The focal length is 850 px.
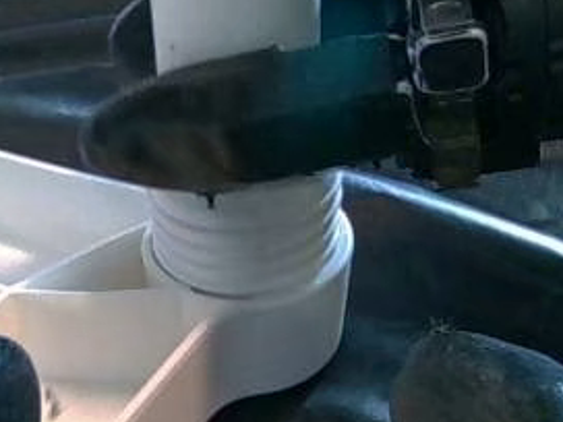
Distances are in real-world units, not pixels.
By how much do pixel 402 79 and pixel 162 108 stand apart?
48 millimetres

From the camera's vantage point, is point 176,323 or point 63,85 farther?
point 63,85

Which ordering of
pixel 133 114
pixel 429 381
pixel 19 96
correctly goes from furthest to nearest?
pixel 19 96 → pixel 133 114 → pixel 429 381

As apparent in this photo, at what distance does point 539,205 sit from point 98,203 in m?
0.139

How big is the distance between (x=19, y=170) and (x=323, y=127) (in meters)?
0.121

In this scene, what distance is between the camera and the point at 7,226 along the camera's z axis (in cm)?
26.9

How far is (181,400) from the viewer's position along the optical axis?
200 millimetres

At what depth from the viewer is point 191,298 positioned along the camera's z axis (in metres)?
0.211

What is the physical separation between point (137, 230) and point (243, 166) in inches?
2.31

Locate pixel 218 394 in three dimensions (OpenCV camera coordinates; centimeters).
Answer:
(-1.6, 4.7, 21.6)

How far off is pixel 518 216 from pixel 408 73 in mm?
124

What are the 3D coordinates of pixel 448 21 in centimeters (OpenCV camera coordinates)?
(2.9, -3.4, 16.3)

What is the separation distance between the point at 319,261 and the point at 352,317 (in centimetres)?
3.9

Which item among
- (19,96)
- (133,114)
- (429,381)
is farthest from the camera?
(19,96)

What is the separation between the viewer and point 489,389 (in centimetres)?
8.3

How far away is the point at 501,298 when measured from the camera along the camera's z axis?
253mm

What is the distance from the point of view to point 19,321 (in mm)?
210

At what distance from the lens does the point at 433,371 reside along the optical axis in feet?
0.312

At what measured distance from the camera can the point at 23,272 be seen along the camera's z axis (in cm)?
26.2

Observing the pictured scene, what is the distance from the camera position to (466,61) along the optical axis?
0.532 feet

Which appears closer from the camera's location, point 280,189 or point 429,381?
point 429,381

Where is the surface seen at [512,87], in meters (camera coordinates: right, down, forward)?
(0.042, -0.022, 0.170)

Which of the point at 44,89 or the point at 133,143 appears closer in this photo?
the point at 133,143
